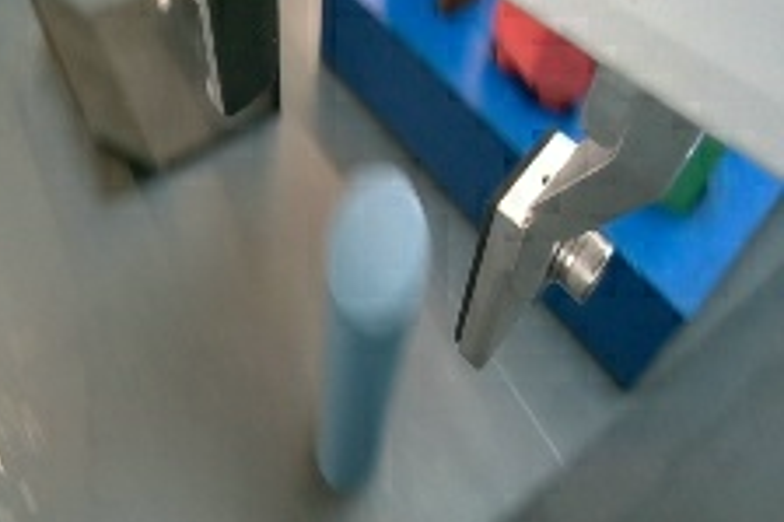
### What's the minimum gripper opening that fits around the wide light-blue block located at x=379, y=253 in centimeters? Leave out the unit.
2.3

